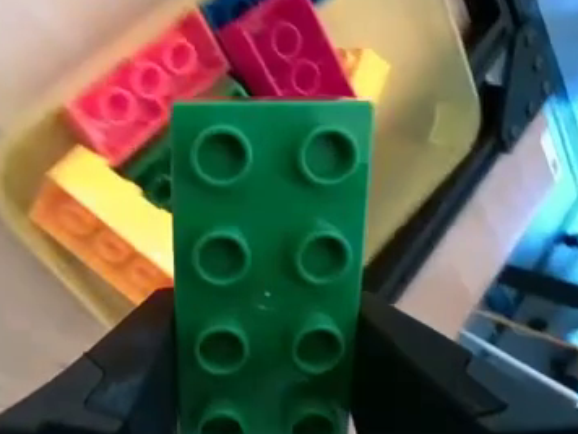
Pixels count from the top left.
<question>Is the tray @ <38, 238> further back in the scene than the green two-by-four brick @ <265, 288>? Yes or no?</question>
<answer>Yes</answer>
